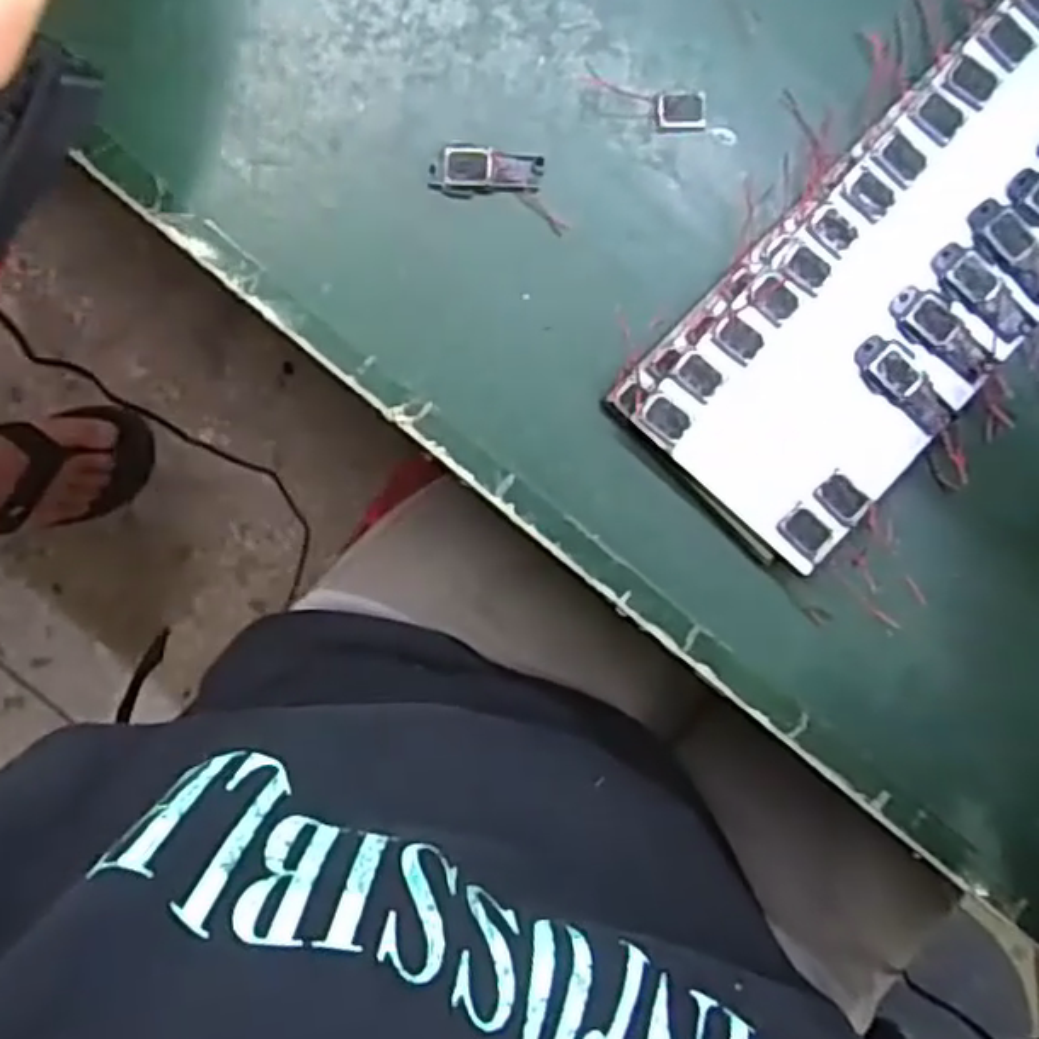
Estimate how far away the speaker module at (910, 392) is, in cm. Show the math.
Edges: (864, 341), (940, 435)
Physical size ≈ 4.0 cm
Apparent size = √((940 − 864)² + (435 − 341)²) = 121 px
Focal length ≈ 1060 px
Distance from the camera = focal length × physical size / apparent size = 1060 × 4.0 / 121 = 35.0 cm
